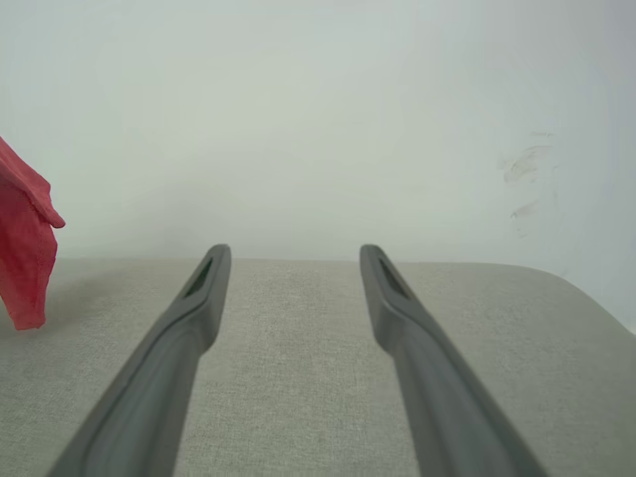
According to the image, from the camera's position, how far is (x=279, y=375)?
0.305 meters

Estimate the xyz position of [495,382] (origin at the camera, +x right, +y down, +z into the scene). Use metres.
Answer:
(0.162, 0.133, 0.308)

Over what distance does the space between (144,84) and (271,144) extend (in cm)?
26.4

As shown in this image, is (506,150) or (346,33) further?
(506,150)

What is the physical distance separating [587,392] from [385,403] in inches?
7.42

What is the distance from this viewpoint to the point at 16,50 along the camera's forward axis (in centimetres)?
55.0

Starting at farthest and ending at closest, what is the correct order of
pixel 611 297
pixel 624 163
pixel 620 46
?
pixel 611 297 > pixel 624 163 > pixel 620 46

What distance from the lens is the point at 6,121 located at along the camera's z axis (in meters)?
0.611

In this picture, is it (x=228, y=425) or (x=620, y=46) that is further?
(x=620, y=46)

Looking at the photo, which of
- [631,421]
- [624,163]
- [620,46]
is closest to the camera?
[631,421]

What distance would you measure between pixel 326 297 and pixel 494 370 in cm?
19.2

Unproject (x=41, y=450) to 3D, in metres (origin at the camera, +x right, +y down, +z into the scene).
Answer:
(-0.226, 0.175, 0.236)

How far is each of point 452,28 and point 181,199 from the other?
1.926 feet

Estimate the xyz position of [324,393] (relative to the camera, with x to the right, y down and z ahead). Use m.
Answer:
(0.006, 0.138, 0.290)

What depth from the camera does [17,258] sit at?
0.288m

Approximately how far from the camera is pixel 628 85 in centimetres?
54.9

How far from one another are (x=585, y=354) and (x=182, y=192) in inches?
26.87

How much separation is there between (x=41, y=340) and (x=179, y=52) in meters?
0.503

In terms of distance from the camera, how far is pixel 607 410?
0.941 feet

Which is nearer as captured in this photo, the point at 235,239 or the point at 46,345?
the point at 46,345

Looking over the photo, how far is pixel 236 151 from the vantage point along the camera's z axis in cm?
62.1

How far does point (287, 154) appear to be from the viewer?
0.620m

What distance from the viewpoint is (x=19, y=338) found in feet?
1.129
